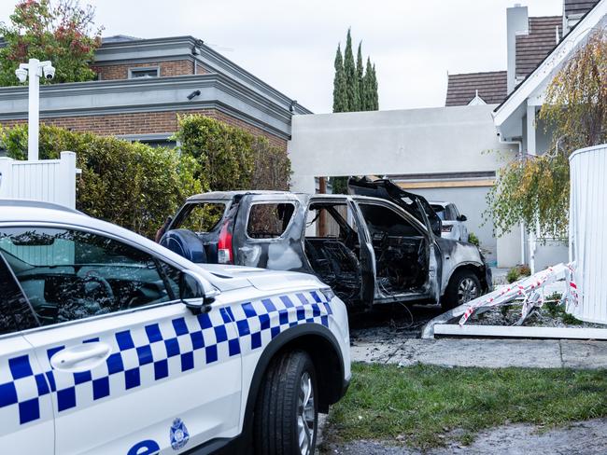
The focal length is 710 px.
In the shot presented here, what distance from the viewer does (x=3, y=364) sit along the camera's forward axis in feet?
7.61

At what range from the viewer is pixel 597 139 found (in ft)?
33.7

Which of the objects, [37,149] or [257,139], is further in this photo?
[257,139]

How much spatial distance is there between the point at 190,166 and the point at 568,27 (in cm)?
974

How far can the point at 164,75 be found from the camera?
20391 millimetres

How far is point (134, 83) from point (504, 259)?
401 inches

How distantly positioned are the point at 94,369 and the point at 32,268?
0.50 metres

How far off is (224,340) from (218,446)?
1.56ft

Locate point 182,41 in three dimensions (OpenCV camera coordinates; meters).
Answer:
(-3.45, -5.31, 20.22)

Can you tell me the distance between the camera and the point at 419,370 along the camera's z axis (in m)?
6.33

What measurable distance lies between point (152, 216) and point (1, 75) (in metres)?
14.2

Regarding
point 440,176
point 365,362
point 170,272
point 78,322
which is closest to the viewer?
point 78,322

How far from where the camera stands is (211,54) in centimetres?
2092

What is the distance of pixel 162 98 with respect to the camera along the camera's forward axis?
46.4 feet

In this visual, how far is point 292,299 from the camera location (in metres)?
3.93

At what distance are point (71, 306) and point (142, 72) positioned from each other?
63.8 feet

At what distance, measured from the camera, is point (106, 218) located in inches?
386

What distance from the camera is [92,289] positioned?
296 centimetres

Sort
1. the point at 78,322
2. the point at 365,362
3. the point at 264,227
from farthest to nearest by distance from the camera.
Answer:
the point at 264,227 > the point at 365,362 > the point at 78,322

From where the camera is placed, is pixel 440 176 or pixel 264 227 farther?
pixel 440 176

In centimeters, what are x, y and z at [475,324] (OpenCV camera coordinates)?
(199, 113, 819)

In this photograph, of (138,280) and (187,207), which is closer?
(138,280)

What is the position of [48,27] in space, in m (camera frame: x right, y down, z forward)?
(-7.80, -6.12, 21.66)
